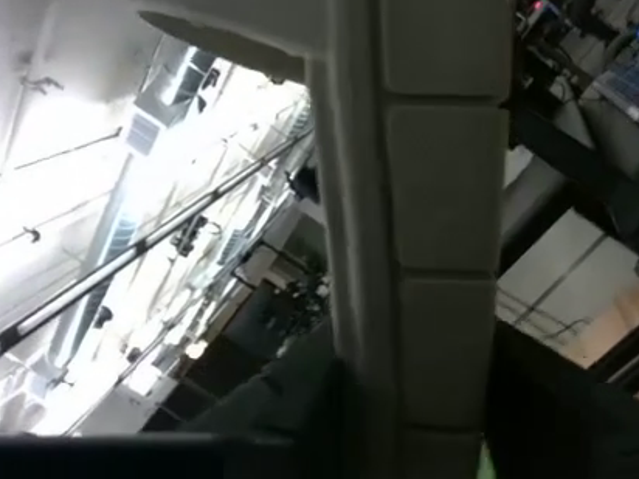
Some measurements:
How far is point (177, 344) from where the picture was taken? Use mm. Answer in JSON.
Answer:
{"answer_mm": 4731}
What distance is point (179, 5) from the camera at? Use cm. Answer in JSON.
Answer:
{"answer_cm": 8.2}
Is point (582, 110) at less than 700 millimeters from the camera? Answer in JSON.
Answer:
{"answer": false}
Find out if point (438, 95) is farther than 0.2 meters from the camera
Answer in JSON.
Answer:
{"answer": false}
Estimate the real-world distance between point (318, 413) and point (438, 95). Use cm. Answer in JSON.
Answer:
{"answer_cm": 4.7}
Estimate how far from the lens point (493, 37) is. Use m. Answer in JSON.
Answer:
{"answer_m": 0.068}
